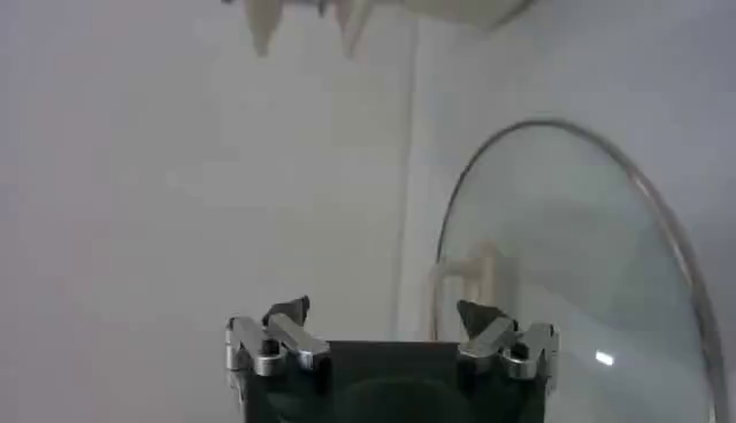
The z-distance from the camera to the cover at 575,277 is 22.2 cm.
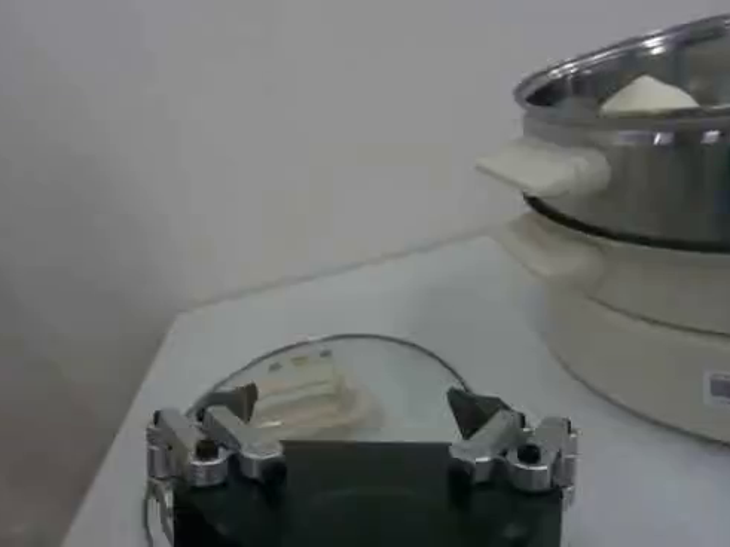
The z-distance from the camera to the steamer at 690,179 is 25.4 cm.
